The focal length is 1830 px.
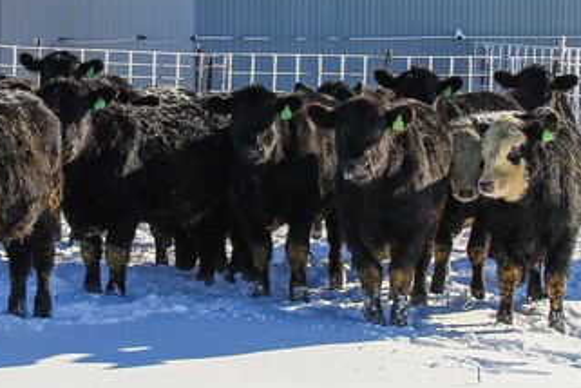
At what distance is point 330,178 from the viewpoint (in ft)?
46.0

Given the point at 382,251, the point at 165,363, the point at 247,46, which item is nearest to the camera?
the point at 165,363

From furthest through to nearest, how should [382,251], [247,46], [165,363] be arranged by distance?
[247,46], [382,251], [165,363]

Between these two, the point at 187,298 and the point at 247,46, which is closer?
the point at 187,298

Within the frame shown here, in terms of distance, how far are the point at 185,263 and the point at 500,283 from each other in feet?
11.2

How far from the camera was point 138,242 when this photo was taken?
1705 centimetres

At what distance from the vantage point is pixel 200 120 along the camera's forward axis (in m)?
14.6

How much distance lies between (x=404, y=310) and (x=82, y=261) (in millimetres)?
3719

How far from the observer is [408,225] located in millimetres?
12599

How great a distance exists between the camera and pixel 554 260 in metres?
12.6

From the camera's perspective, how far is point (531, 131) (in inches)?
507

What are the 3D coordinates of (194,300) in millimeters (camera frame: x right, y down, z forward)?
(-689, 761, 13164)

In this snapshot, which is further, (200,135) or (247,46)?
(247,46)

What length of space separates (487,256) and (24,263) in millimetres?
3808

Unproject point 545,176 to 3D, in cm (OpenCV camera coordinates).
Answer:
(179, -12, 1281)

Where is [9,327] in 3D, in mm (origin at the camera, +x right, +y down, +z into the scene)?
(-1784, 847, 11690)

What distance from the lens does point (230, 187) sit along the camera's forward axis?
1431 centimetres

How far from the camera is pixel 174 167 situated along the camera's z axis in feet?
46.3

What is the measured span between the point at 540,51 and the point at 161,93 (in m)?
17.4

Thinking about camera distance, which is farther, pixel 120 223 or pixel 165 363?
pixel 120 223

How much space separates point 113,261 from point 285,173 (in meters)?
1.49

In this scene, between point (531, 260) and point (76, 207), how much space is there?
3419mm

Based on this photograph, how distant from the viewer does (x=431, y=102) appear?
1588 cm
